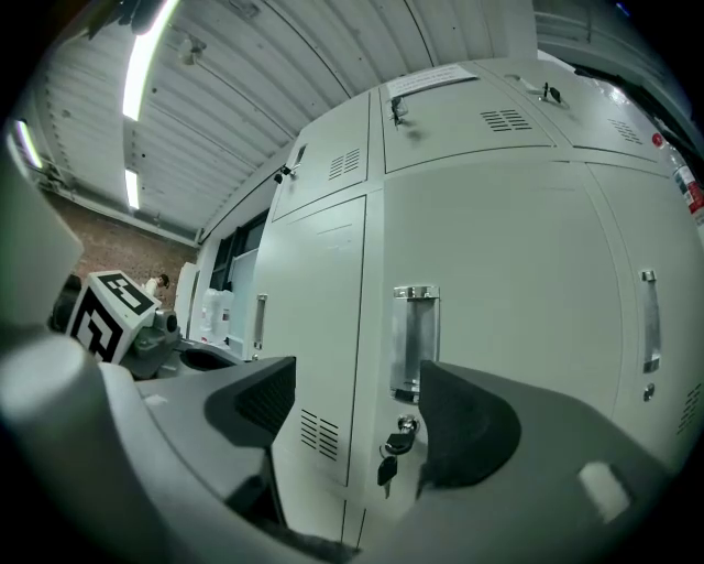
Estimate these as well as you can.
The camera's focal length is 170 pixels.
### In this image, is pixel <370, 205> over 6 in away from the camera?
yep

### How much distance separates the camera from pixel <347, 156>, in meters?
Depth: 0.283 m.

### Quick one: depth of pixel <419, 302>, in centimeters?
Estimated at 15.8 cm.

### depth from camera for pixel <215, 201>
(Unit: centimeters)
Looks like 223.8 cm.

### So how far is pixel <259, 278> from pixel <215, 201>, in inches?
Straight line: 127.3 in.

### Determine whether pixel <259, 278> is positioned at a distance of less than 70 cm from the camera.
yep

